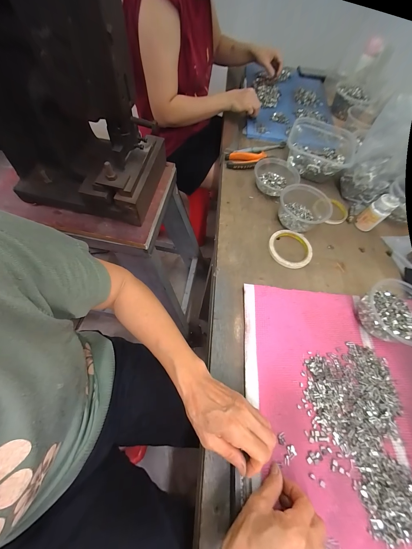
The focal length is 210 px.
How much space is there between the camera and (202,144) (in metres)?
0.983

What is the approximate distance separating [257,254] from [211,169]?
19.36 inches

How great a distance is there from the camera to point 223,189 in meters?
0.542

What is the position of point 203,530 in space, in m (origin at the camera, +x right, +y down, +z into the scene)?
(-0.004, 0.324, 0.268)

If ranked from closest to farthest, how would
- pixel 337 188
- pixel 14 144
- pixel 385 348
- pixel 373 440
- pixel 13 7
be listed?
pixel 13 7 → pixel 373 440 → pixel 385 348 → pixel 14 144 → pixel 337 188

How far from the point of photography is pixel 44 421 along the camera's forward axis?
0.771ft

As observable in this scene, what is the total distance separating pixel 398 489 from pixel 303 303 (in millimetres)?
278

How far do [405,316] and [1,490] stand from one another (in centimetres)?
59.7

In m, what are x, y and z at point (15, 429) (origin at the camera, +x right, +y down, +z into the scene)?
(-0.185, 0.151, 0.205)

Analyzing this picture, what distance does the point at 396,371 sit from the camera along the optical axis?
37.2cm

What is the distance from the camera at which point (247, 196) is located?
0.552 meters

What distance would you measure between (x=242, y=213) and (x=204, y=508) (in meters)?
0.526

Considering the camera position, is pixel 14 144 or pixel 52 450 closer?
pixel 52 450

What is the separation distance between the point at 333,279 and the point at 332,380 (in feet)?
0.687

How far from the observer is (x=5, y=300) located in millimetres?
180

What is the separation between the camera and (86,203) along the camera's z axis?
486 millimetres

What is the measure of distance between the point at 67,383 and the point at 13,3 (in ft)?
1.485

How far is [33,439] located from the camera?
22.3 cm

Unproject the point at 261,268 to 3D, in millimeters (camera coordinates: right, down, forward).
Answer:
(119, -13, 451)

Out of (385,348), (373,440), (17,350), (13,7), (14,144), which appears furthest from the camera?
(14,144)

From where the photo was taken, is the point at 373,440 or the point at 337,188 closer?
the point at 373,440

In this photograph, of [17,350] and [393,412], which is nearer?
[17,350]

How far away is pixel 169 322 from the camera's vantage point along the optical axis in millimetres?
343
